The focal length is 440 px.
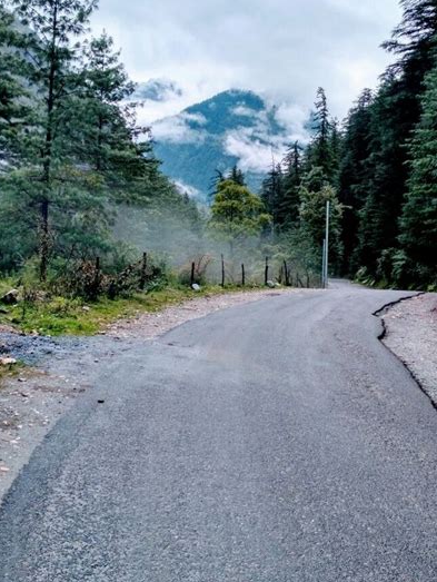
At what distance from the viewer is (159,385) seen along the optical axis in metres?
5.46

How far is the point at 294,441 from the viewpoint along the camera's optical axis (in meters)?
4.04

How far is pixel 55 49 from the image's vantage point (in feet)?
50.1

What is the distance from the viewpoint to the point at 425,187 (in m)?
19.0

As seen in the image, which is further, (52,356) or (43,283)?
(43,283)

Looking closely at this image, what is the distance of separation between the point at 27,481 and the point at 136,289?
10077 mm

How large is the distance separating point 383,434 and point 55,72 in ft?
54.3

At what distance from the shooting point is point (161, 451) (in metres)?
3.76

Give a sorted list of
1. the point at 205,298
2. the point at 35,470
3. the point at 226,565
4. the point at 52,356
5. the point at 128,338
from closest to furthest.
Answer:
the point at 226,565 → the point at 35,470 → the point at 52,356 → the point at 128,338 → the point at 205,298

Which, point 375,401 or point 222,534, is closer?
point 222,534

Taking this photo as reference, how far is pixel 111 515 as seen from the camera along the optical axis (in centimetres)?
287

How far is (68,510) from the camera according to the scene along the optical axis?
2.90 m

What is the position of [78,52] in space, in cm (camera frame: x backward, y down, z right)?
(-1569, -857, -504)

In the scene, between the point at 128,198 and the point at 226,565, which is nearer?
the point at 226,565

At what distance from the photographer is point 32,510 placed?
2878mm

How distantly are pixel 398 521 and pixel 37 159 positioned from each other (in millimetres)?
15589

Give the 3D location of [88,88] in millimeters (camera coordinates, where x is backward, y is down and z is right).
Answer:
(-16461, -7626, -4898)

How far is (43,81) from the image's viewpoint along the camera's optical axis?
15754 mm

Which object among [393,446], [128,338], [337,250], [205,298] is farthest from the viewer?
[337,250]

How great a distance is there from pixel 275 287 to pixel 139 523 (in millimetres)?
19493

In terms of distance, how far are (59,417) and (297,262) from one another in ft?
122

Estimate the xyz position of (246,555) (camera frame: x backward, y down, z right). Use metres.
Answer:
(-2.54, 1.49, 0.16)

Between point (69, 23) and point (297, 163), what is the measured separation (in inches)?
1795
